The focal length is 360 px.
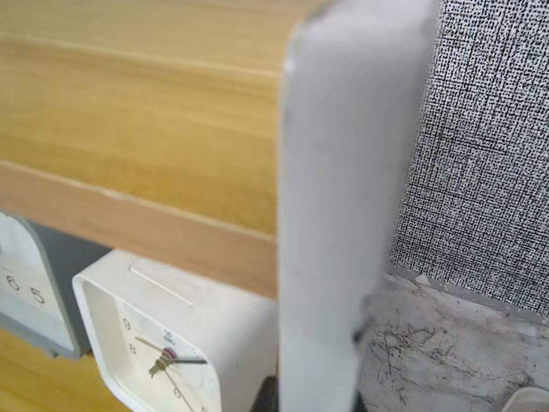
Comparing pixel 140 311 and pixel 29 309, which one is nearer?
pixel 140 311

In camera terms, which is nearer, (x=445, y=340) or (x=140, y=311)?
(x=140, y=311)

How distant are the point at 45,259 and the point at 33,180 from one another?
0.122 meters

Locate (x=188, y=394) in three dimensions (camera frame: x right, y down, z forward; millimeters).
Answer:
(-37, 78, 165)

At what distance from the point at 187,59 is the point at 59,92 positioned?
0.035 m

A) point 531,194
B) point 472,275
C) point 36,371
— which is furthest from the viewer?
point 472,275

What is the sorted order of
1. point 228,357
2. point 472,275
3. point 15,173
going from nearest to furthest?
point 15,173, point 228,357, point 472,275

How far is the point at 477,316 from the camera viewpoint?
1.401ft

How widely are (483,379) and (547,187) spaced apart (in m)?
0.213

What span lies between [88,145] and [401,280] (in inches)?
18.33

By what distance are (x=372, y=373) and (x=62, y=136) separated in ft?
1.266

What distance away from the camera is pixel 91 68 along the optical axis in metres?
0.104

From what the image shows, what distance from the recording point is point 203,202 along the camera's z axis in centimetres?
6.4

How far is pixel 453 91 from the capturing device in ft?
1.238

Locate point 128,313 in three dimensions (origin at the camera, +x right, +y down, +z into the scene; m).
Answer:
(-0.064, 0.044, 0.166)

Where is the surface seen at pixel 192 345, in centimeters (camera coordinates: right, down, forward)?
(-2.9, 4.7, 13.5)

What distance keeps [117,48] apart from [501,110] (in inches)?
15.33

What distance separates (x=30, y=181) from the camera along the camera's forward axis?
7.4cm

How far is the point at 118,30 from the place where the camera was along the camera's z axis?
0.134 m

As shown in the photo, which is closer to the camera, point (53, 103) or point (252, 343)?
point (53, 103)

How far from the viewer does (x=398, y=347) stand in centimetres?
40.4

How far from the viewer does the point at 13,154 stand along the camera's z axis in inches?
3.03

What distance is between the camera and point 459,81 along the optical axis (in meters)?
0.369
